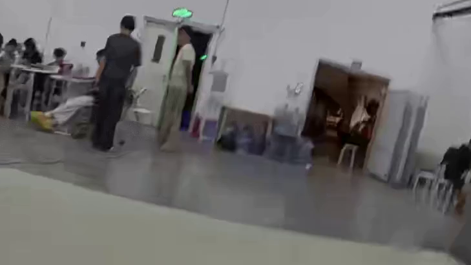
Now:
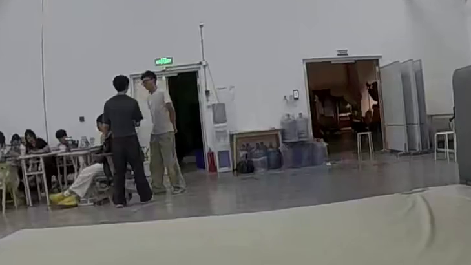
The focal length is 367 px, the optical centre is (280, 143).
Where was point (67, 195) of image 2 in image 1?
[47, 117]
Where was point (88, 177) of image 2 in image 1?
[74, 107]
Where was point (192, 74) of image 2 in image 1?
[206, 36]
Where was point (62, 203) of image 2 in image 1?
[40, 124]
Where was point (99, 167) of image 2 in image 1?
[89, 101]
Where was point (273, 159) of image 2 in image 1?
[256, 144]
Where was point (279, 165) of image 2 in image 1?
[260, 152]
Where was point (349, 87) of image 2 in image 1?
[347, 95]
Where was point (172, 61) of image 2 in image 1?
[190, 15]
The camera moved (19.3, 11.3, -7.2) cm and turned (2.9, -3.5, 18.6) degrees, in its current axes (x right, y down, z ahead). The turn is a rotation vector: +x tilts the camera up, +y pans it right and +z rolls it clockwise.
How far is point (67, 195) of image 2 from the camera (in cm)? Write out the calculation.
In image 1: (47, 117)
Lens distortion: too large to triangulate
Depth ≈ 429.7 cm
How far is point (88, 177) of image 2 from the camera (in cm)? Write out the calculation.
In image 1: (74, 107)
Lens distortion: too large to triangulate
Depth ≈ 434.3 cm
